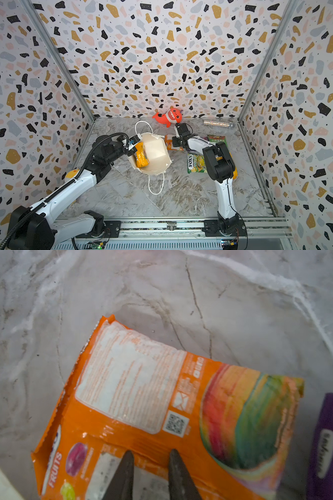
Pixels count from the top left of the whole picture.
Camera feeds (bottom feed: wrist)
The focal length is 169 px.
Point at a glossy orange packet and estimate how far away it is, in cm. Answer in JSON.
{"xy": [162, 408], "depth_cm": 9.4}
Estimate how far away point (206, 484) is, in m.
0.086
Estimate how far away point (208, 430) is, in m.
0.088
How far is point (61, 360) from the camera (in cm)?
15.7
